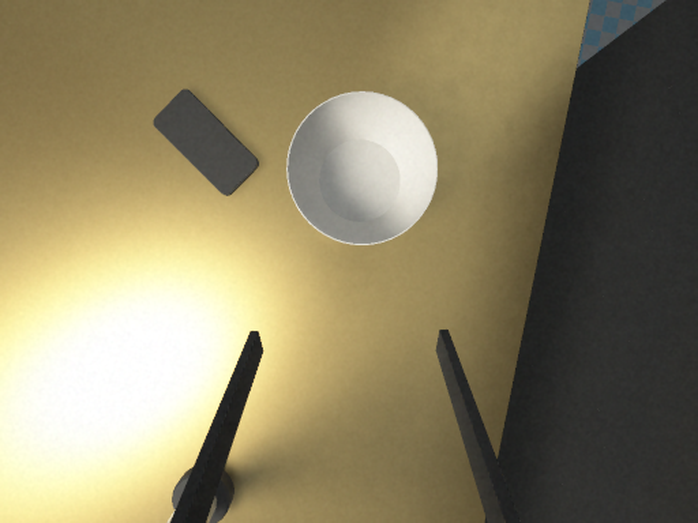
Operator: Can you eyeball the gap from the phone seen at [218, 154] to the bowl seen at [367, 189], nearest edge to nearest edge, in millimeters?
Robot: ~75 mm
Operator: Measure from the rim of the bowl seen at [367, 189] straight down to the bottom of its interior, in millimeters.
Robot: ~68 mm
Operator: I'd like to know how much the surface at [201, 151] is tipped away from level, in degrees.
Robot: ~0 degrees
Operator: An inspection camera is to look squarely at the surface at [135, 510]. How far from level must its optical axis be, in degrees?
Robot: ~90 degrees
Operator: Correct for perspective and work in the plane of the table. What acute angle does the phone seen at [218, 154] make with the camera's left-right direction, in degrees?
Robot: ~45 degrees
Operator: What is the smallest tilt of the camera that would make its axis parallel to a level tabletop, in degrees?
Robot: ~86 degrees
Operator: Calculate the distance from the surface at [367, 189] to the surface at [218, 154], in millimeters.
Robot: ~225 mm
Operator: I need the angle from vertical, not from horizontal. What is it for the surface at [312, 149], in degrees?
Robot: ~33 degrees
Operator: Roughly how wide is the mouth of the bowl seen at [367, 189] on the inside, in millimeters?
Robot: ~188 mm
